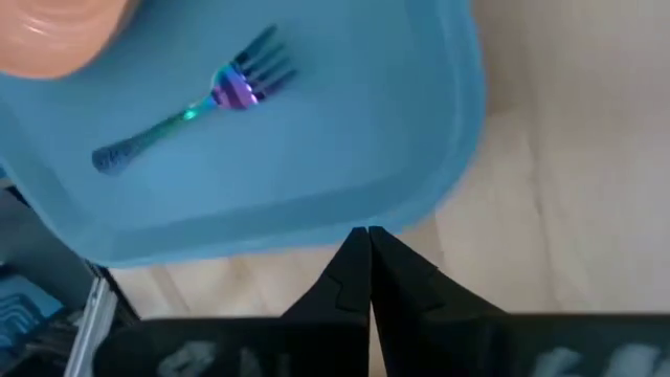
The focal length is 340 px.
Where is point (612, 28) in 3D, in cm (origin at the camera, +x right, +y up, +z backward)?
(9.1, 5.2, -11.0)

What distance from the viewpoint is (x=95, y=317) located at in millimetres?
331

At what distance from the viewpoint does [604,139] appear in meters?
0.12

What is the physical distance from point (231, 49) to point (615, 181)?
0.576 ft

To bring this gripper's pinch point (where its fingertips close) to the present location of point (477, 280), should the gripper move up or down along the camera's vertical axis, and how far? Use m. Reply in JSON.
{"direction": "down", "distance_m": 0.026}

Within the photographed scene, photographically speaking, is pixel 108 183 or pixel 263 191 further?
pixel 108 183

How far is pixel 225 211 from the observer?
223mm

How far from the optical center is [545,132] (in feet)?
0.42

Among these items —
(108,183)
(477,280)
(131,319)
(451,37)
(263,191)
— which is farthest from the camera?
(131,319)

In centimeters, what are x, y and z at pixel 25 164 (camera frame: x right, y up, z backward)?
(-25.8, 2.0, -28.2)

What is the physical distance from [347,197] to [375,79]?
0.06 metres

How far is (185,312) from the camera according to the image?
0.973 ft

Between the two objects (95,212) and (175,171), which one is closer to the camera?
(175,171)

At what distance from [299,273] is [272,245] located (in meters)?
0.03

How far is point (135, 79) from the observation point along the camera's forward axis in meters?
0.20

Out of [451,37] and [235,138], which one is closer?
[451,37]

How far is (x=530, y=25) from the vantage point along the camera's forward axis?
0.386 feet

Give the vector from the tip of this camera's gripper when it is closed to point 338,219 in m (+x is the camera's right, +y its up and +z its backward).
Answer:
(-0.008, 0.003, -0.071)

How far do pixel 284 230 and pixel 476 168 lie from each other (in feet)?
0.35

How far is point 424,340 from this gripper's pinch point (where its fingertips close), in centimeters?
5.3

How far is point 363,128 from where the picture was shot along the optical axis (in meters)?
0.16

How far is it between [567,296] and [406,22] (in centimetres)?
13.8

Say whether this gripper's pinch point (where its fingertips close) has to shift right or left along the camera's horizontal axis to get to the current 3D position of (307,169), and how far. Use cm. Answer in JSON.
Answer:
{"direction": "left", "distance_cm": 2.5}

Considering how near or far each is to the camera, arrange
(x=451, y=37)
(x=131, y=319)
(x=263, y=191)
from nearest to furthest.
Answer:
1. (x=451, y=37)
2. (x=263, y=191)
3. (x=131, y=319)

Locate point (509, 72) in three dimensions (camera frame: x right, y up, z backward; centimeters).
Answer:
(6.5, 4.3, -12.6)

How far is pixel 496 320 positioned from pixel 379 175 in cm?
12.9

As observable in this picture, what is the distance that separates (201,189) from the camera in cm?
22.2
